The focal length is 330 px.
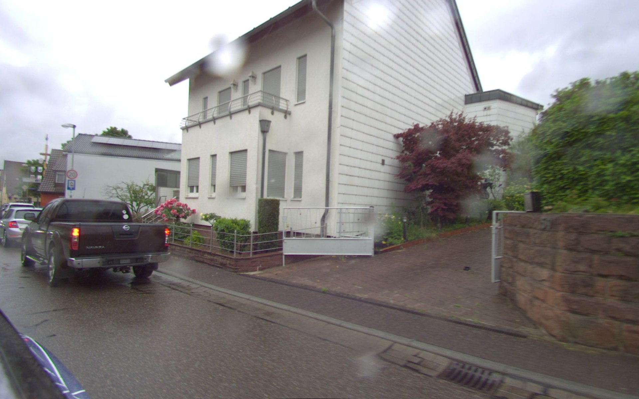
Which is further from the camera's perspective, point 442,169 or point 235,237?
point 442,169

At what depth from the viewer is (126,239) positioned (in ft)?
20.7

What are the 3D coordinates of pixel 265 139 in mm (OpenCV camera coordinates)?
(-1468, -1717, 9995)

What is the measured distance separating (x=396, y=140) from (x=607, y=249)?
8.06 m

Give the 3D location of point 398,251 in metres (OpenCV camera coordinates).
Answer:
(2.23, 1.37, 8.80)

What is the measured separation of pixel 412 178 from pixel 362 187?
68.2 inches

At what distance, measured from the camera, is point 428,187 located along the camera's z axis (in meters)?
10.4

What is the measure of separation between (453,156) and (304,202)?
4.55 meters

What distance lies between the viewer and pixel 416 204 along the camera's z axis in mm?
12351

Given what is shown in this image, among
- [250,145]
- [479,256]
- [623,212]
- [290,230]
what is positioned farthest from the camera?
[250,145]

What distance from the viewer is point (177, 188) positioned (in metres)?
15.7

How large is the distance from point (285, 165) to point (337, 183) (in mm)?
2294

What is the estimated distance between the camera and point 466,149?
1085cm

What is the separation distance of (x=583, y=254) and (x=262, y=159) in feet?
25.8

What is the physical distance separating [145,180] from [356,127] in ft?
77.4

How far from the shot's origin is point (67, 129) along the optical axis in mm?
20496

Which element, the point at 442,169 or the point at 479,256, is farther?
the point at 442,169

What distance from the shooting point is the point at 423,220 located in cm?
1033

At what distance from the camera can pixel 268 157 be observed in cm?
1015

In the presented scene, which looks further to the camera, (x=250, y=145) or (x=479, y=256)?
(x=250, y=145)

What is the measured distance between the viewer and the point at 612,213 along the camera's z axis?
3736 millimetres

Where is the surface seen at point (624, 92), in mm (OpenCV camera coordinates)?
(4454, -1472, 4765)

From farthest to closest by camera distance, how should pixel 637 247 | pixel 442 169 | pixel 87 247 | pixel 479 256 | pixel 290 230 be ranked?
pixel 442 169
pixel 290 230
pixel 479 256
pixel 87 247
pixel 637 247
